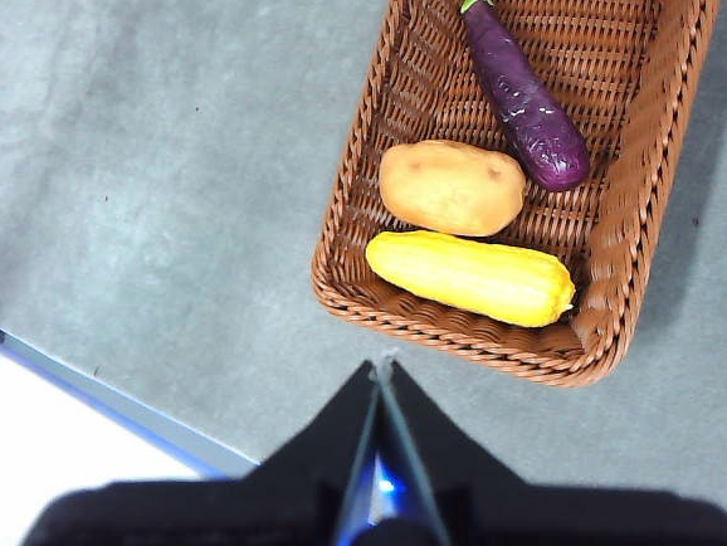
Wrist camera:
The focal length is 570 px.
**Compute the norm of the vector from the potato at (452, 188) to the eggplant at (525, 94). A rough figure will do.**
about 7 cm

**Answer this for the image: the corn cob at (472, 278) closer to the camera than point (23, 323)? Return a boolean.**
true

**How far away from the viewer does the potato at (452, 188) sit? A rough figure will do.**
about 33 cm

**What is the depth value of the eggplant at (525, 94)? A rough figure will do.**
about 34 cm

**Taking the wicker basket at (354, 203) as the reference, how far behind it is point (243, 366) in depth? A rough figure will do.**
about 8 cm

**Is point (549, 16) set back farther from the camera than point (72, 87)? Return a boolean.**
false

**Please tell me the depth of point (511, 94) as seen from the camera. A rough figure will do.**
about 34 cm

